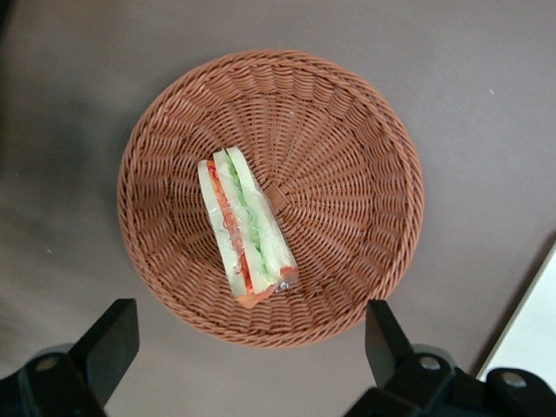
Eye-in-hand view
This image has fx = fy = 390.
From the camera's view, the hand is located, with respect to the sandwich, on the right.
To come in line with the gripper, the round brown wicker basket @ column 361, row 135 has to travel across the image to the left.
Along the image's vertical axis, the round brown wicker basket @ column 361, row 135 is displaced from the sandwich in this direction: up.
